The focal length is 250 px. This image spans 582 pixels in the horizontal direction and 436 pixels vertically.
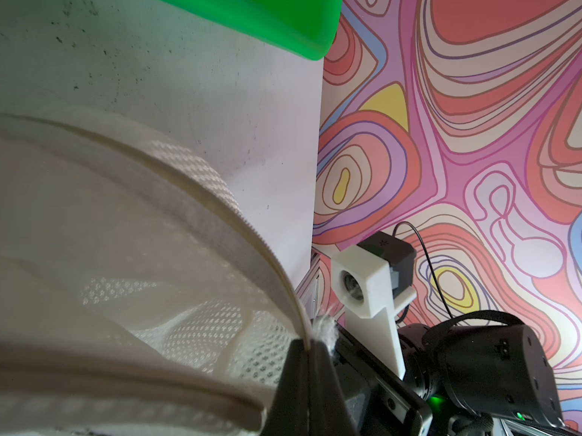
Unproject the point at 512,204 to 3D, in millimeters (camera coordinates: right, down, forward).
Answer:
(450, -26, 474)

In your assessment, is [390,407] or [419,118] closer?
[390,407]

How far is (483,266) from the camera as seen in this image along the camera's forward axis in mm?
541

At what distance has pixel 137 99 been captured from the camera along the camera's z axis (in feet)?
0.642

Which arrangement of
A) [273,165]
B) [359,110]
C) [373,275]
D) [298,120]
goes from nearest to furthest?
1. [373,275]
2. [273,165]
3. [298,120]
4. [359,110]

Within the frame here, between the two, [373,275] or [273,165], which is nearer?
[373,275]

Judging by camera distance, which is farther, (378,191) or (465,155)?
(378,191)

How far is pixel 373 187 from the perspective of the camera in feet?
1.971

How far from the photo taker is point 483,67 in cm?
42.8

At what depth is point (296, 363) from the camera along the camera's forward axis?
0.080 m

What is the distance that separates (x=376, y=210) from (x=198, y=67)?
1.635 feet

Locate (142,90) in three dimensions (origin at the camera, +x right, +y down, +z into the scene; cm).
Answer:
(-11.2, -9.1, 19.8)

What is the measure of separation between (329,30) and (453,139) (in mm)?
380

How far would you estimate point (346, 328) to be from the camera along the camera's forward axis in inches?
7.92

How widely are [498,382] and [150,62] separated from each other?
34.2 cm

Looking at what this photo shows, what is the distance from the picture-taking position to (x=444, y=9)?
0.428 metres

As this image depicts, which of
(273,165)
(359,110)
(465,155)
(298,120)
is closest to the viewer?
(273,165)

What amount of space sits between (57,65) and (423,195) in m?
0.592

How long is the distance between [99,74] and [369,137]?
0.506m

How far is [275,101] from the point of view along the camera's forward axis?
1.194 feet

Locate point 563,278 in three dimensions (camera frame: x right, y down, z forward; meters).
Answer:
(0.560, 0.117, 0.475)

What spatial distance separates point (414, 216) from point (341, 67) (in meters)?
0.359

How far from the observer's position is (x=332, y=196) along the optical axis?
2.176 feet
